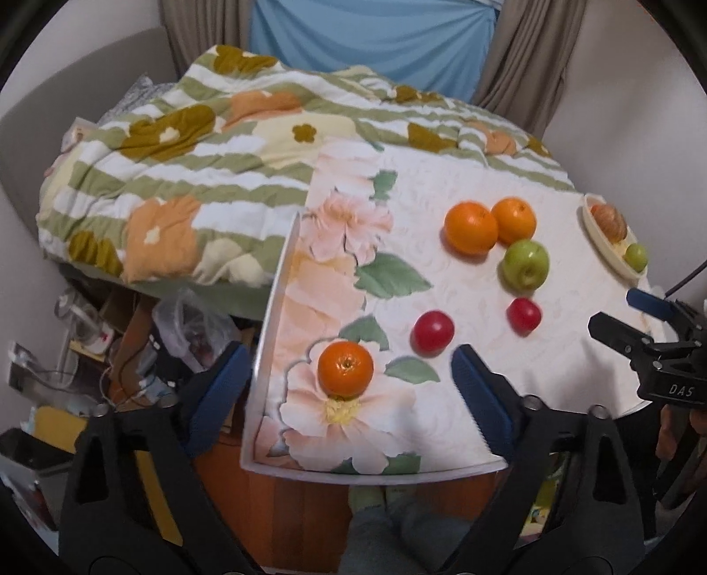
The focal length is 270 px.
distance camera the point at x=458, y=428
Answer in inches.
6.6 in.
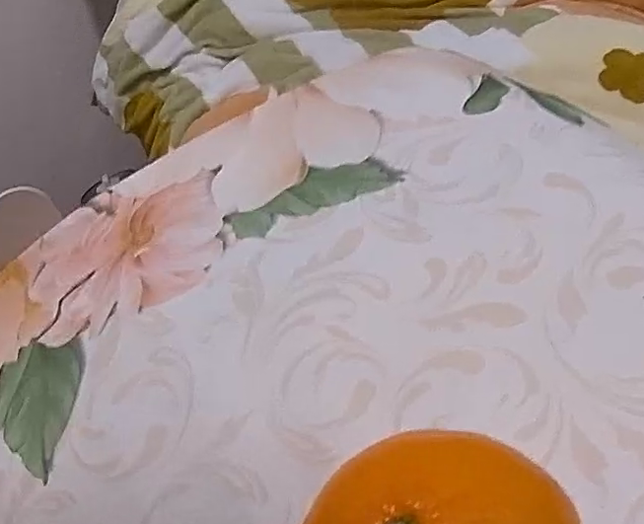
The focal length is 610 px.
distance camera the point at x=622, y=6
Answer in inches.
26.2 in.
